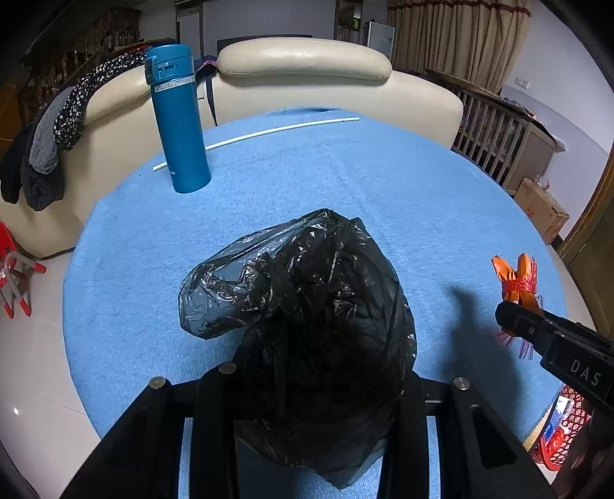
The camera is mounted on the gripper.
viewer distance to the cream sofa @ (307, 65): 46.4 cm
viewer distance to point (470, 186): 38.6 cm
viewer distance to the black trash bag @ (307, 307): 8.2 cm
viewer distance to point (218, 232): 27.0 cm
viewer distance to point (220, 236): 26.6 cm
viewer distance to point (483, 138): 136.1 cm
